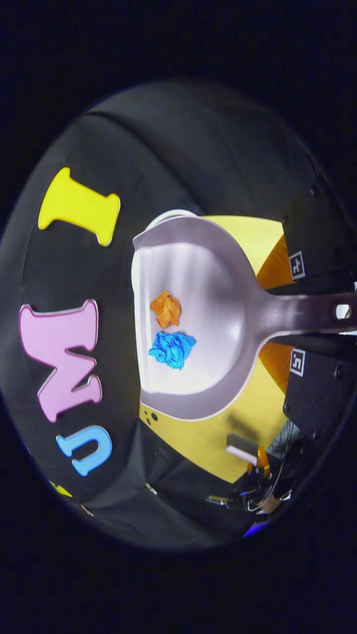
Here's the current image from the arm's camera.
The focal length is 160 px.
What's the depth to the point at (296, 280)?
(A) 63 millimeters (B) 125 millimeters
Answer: A
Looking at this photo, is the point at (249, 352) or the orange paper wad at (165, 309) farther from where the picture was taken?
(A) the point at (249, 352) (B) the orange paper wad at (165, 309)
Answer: B
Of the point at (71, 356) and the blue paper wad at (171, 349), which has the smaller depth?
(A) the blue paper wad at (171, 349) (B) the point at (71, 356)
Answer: A
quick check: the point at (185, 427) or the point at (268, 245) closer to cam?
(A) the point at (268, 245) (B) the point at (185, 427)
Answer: A
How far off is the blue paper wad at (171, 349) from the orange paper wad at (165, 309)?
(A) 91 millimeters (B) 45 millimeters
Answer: B
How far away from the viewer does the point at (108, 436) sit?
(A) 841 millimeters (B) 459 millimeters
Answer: B
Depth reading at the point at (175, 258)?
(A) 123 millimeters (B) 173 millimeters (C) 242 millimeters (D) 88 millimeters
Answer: B
